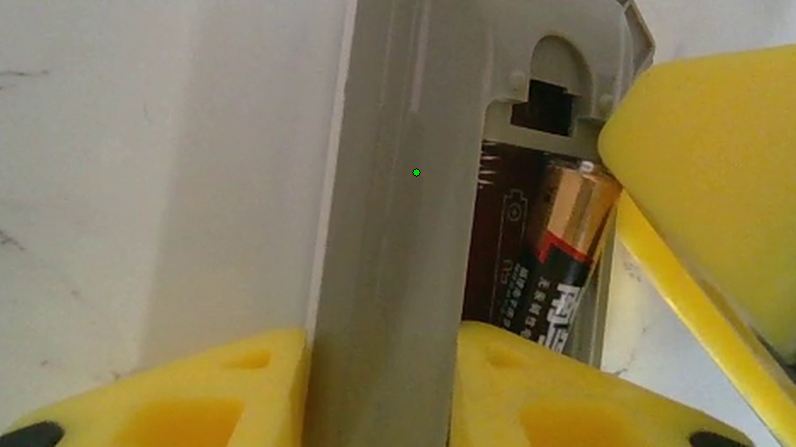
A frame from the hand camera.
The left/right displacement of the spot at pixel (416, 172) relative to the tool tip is 5 millimeters right.
